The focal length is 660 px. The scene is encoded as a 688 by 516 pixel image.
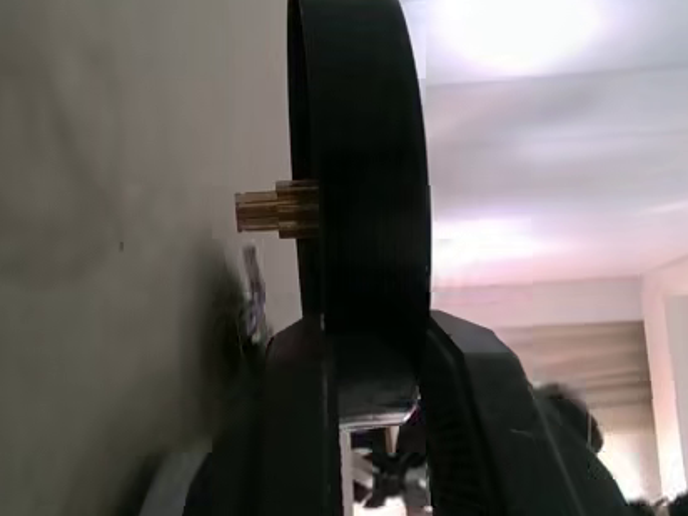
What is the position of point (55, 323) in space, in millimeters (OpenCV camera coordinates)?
(-51, 12, 114)

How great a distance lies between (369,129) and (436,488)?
4.7cm

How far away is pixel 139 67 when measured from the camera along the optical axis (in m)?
0.156

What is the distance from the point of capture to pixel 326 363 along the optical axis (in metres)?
0.078

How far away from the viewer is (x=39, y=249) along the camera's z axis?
0.110 metres

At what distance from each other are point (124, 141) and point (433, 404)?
0.327 feet

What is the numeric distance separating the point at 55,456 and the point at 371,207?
71mm

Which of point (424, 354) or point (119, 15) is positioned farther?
point (119, 15)

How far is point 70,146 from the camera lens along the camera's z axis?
4.81 inches

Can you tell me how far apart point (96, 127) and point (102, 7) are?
27 millimetres

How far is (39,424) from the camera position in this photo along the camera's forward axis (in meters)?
0.107

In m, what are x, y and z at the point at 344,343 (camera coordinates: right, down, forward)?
(0.000, 0.012, 0.094)

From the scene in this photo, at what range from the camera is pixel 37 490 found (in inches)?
4.14

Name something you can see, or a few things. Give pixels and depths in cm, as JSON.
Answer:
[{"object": "rotor", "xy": [359, 149], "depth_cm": 8.8}]

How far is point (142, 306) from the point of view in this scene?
15.5 centimetres

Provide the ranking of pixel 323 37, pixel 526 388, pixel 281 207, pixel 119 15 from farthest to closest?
pixel 119 15 > pixel 281 207 > pixel 323 37 > pixel 526 388

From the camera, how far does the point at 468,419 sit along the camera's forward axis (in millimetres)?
69

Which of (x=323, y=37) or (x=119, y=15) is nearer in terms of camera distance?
(x=323, y=37)
